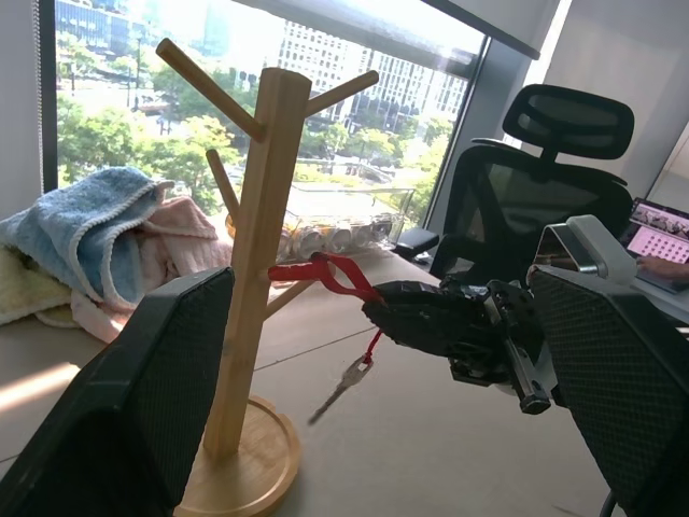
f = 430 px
1. Any office chair in view? True or false?
true
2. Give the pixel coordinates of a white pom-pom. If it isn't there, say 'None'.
None
3. does the surface at (x=436, y=237) sit closer to the lens than the surface at (x=391, y=231) does
True or false?
false
4. Quick one: depth of the surface at (x=592, y=341) (centimeters)? Round it. Leave out the unit.
8
